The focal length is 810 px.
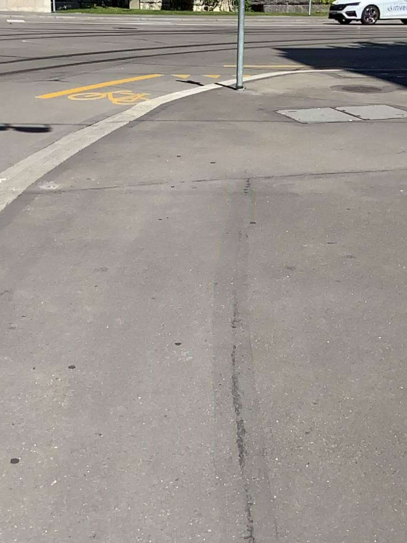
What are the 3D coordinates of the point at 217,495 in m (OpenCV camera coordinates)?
(0.04, 0.64, 2.35)

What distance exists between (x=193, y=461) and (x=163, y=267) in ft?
5.40

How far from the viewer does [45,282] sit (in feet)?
12.6

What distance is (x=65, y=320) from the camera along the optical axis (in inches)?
135

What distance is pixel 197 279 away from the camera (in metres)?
3.90

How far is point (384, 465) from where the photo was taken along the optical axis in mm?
2506

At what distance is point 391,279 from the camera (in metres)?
3.93

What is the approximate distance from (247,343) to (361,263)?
109cm

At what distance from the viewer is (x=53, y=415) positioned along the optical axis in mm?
2733

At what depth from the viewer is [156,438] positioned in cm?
262

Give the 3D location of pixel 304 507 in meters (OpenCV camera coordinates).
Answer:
(0.28, 0.66, 2.31)

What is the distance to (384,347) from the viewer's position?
3.27m

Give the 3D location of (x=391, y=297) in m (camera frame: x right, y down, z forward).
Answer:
(0.85, 0.12, 3.72)

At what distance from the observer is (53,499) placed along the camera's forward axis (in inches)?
91.0
